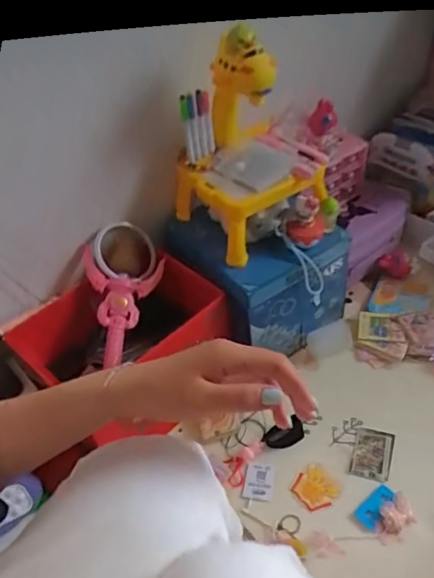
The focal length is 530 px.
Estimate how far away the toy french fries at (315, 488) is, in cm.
83.7
